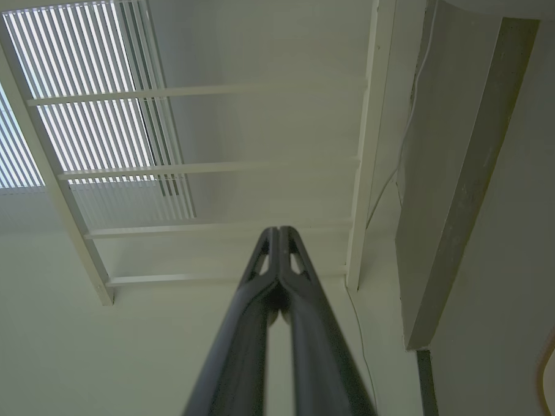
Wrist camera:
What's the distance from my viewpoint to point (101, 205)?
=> 102.2 cm, roughly.
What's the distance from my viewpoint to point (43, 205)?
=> 114.2 cm, roughly.
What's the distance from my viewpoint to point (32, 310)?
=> 107.4 cm, roughly.
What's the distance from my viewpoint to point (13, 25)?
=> 68.3 cm, roughly.
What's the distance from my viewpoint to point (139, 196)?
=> 101.3 cm, roughly.
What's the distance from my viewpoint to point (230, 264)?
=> 107.4 cm, roughly.
